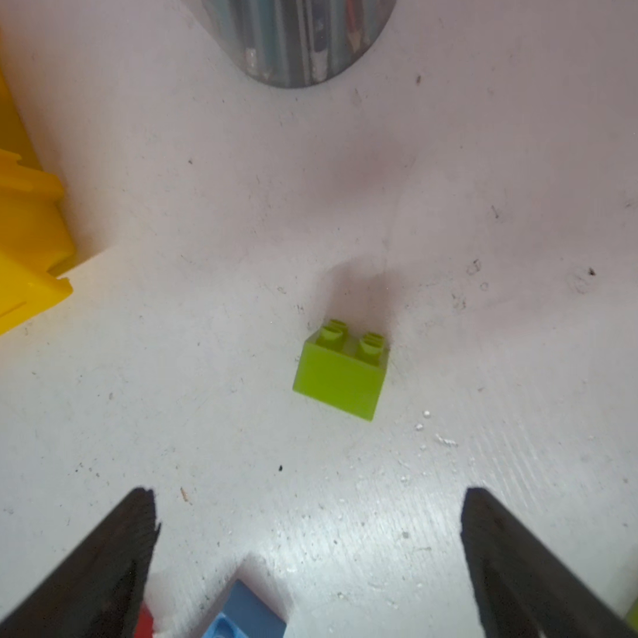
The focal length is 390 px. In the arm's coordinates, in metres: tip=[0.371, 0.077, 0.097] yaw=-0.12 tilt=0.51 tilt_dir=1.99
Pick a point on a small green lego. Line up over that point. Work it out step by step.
Small green lego: pixel (342, 371)
Going straight down, the gripper lands at: (351, 398)
Gap right in the picture ≈ 0.001 m
Gap up in the picture ≈ 0.019 m
Picture right, in the arm's axes = (cos(yaw), sin(yaw)) = (cos(-0.12), sin(-0.12)) = (0.993, -0.120)
Picture up, in the arm's axes = (-sin(yaw), cos(yaw)) = (0.120, 0.993)
Move = gap right × picture right + gap up × picture up = 0.001 × (0.993, -0.120) + 0.019 × (0.120, 0.993) = (0.003, 0.019) m
New position = tip + move = (0.371, 0.077) + (0.003, 0.019) = (0.374, 0.096) m
Distance to move = √(0.003² + 0.019²) = 0.019 m
Lined up already (within 0.02 m)? 0.019 < 0.02, so yes
